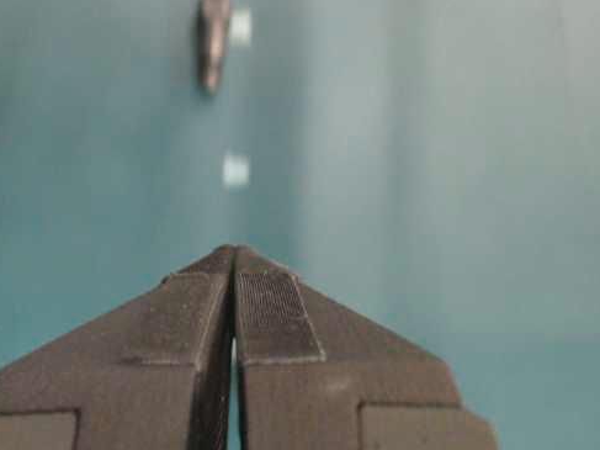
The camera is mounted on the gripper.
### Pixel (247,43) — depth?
0.422 metres

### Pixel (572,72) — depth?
0.445 metres

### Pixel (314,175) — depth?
0.396 metres

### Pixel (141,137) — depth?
0.391 metres

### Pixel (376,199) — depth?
0.395 metres

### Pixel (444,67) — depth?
0.434 metres

